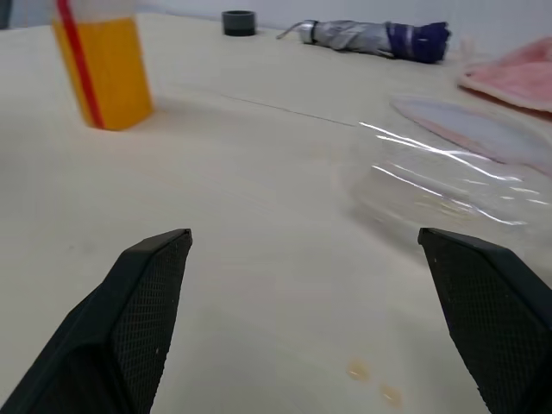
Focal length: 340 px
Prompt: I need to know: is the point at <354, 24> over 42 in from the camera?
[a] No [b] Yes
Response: a

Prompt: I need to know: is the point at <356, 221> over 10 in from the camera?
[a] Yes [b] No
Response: b

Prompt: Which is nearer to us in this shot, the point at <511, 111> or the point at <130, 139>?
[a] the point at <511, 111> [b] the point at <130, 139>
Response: b

